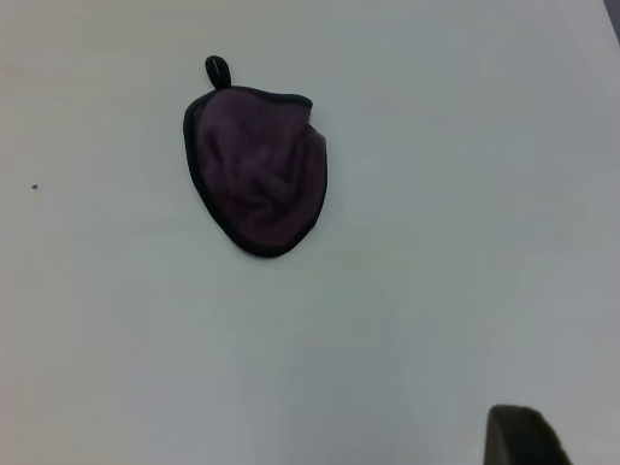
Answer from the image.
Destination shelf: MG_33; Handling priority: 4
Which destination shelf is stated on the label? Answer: MG_33
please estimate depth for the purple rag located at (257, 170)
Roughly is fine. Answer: I'd estimate 58cm.
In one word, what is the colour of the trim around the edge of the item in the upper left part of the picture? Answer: Black
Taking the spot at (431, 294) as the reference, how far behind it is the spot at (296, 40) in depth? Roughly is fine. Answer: Roughly 13cm.
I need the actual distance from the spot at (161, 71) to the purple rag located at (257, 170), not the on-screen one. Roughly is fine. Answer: That's roughly 15cm.
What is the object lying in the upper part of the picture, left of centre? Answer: A piece of cloth
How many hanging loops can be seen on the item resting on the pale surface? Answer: There is one hanging loop.
